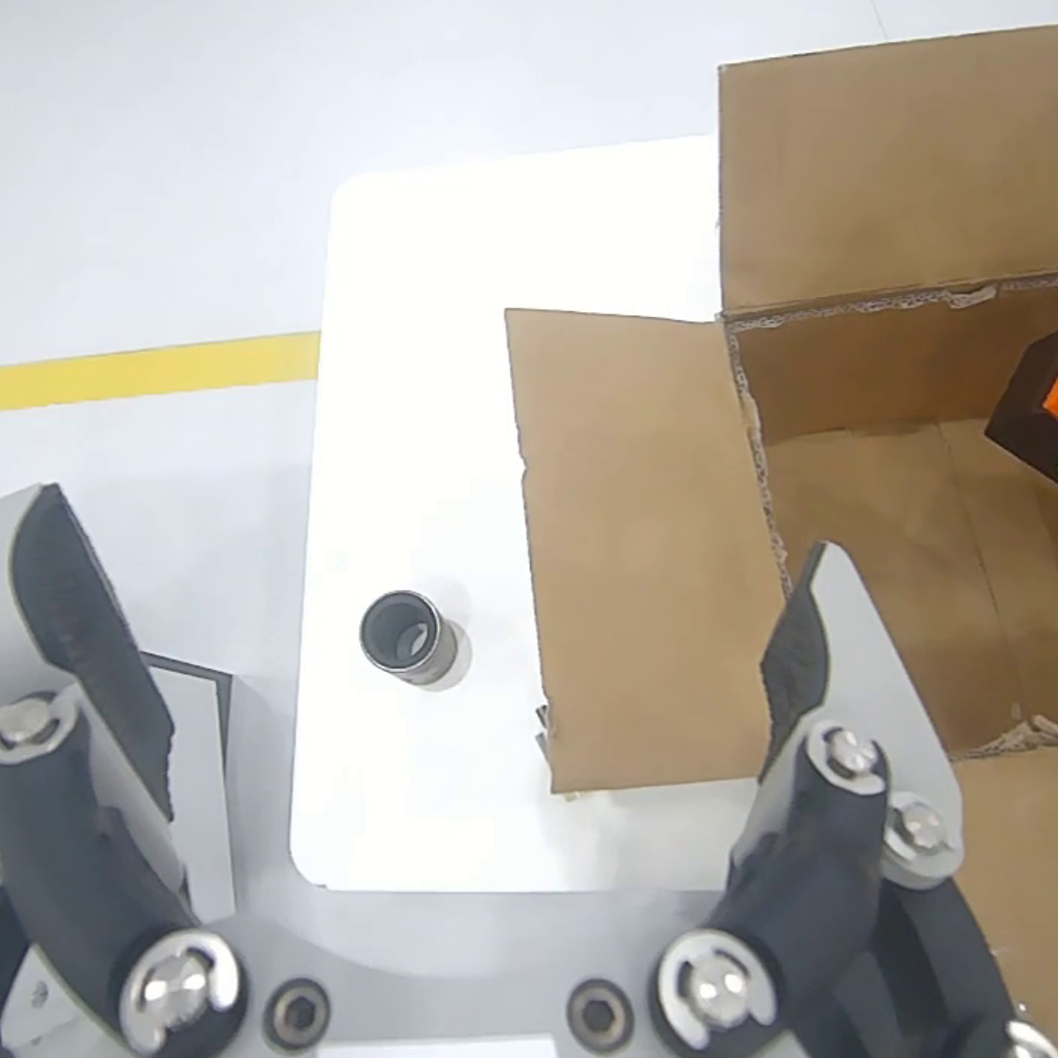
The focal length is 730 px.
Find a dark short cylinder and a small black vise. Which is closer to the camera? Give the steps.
Dark short cylinder: pixel (411, 637), depth ≈ 44.4 cm
Small black vise: pixel (1040, 429), depth ≈ 32.3 cm
Compare the depths: 32.3 < 44.4
Closer: small black vise
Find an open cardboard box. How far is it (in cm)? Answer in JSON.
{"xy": [612, 510], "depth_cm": 32.8}
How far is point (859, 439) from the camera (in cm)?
51.5
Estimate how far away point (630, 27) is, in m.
1.51
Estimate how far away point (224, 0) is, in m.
1.69
